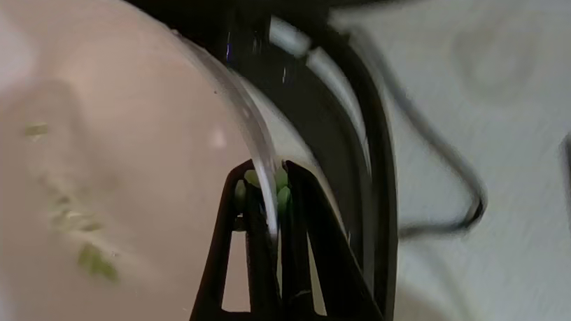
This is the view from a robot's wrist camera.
[request] Measure the surface at (x=553, y=212) to the surface at (x=183, y=182), straight line. In mm, please. Roughly is fine. Write numbers in words.
[reply] Three hundred seventy-five millimetres.
[request] Camera distance of the surface at (x=101, y=289) (mm)? Roughly is fine. Write numbers in words.
[reply] One hundred seventy-three millimetres.
[request] How far is the surface at (x=191, y=157) from me, looking through this camera (mm)? Roughly is fine. Write numbers in words.
[reply] One hundred sixty-eight millimetres.
[request] Along the viewing direction, how far away is the surface at (x=469, y=308) (mm)? Roughly is fine. Write numbers in words.
[reply] Three hundred eighty millimetres.
[request] What is the depth value of the surface at (x=173, y=239) (mm)? Roughly is fine. Write numbers in words.
[reply] One hundred seventy-three millimetres.
[request] Distance from camera to the surface at (x=443, y=228): does it exceed 200 millimetres?
[reply] Yes.
[request] When you look at this picture and think about how far things are from the camera, which would you say is nearer, the surface at (x=553, y=212) or the surface at (x=183, y=182)?
[reply] The surface at (x=183, y=182).
[request] Estimate how far the surface at (x=101, y=289) lies from the surface at (x=191, y=157) in the physical scene. In mm, please. Roughly is fine. Write numbers in words.
[reply] Sixty-six millimetres.
